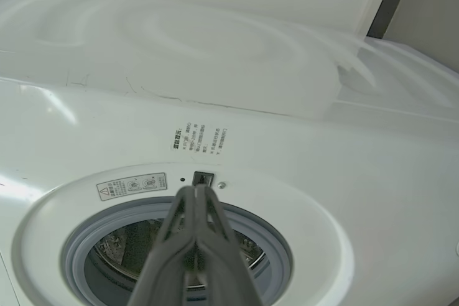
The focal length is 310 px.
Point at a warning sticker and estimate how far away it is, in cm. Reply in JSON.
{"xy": [145, 183], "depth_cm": 34.6}
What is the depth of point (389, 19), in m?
0.767
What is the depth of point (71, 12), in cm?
44.0
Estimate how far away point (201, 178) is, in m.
0.342
